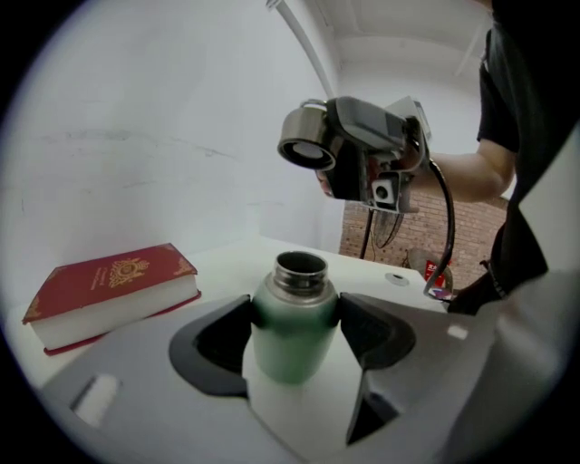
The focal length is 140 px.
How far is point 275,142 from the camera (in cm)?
55.8

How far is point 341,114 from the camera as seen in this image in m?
0.067

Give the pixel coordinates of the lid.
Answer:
(304,149)

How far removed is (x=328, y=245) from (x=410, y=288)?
118.1cm

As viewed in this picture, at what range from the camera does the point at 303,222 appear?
97.5 centimetres

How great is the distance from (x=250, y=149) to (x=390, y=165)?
47.1cm

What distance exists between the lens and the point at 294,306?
0.085m

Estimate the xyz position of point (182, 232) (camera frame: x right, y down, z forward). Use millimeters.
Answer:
(-284, 4, 301)

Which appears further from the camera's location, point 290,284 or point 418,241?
point 418,241

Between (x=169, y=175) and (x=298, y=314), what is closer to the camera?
(x=298, y=314)

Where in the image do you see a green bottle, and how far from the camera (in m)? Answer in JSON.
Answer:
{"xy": [292, 332], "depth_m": 0.084}

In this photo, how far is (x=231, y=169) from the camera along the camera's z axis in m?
0.399

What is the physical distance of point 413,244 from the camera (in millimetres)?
1257

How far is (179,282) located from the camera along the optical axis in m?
0.159

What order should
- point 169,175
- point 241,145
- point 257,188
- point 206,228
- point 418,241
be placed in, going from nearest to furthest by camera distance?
point 169,175 < point 206,228 < point 241,145 < point 257,188 < point 418,241

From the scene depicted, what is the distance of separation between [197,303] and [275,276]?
0.187 meters

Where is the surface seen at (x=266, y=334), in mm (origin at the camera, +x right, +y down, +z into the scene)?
(-19, 82, 91)

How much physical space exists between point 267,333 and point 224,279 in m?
0.204

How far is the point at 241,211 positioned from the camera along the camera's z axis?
1.559ft
